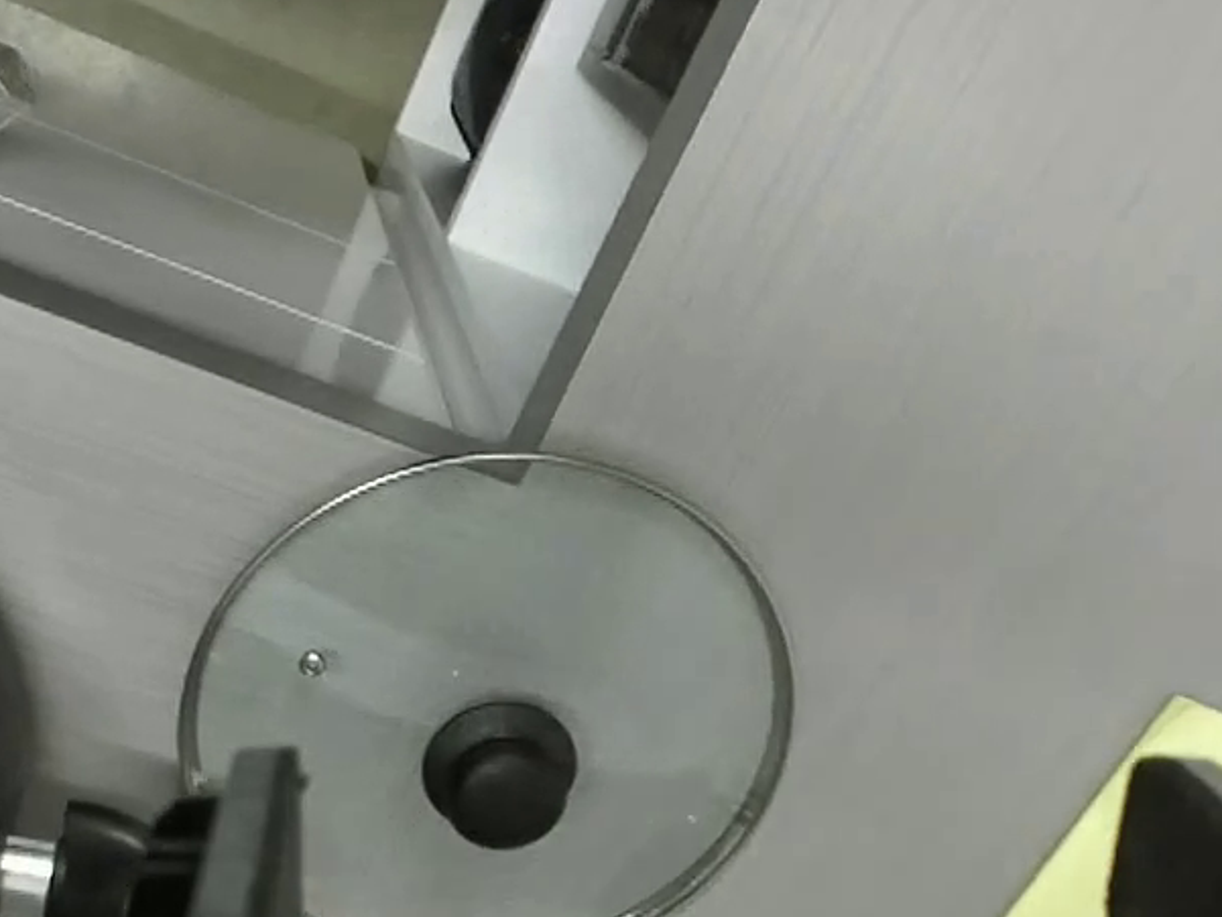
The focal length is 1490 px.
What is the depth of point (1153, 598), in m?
0.61
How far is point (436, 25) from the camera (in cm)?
131.8
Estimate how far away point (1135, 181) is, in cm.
52.8
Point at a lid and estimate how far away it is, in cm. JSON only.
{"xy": [505, 645], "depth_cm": 59.4}
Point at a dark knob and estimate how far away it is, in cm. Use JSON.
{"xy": [505, 761], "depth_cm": 57.1}
